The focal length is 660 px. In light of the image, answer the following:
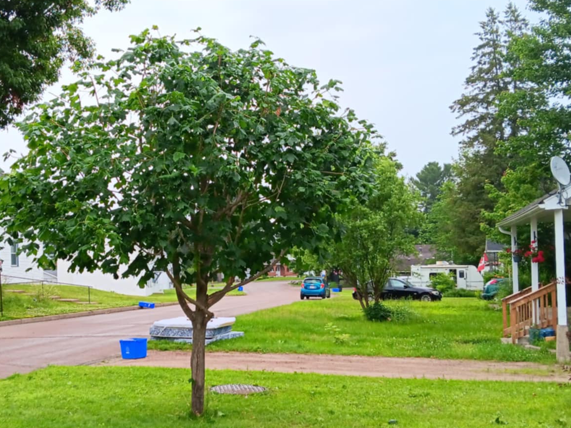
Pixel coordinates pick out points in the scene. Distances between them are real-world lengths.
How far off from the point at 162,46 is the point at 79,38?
56.6 ft

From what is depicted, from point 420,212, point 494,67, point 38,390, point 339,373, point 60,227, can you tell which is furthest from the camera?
point 494,67

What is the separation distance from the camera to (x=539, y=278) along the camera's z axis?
73.1 ft

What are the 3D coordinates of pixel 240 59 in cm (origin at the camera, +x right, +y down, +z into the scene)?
(-47, -157, 679)

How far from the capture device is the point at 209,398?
27.5 ft

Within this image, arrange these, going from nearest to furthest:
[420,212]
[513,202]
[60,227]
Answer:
[60,227]
[420,212]
[513,202]

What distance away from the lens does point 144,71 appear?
6.77 meters

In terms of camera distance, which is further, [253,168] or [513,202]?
[513,202]

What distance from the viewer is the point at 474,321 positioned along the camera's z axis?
820 inches

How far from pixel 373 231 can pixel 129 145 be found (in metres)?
15.3

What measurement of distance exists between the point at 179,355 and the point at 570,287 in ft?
40.7

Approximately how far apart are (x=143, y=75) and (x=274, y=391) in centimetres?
468

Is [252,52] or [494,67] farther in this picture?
[494,67]

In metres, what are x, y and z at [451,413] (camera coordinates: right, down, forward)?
(1.88, 2.29, 7.72)

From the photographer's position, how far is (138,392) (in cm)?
890

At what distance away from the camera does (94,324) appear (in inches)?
846

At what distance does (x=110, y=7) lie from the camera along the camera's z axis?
23451 mm

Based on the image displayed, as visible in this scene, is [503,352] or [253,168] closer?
[253,168]

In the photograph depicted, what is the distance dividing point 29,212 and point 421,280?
43.0 m

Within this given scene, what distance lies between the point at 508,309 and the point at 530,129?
9.18m

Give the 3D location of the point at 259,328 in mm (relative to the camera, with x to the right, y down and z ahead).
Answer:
(-743, 3169, 18123)

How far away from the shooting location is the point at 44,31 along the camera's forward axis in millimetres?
19021

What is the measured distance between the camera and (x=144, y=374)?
10606mm
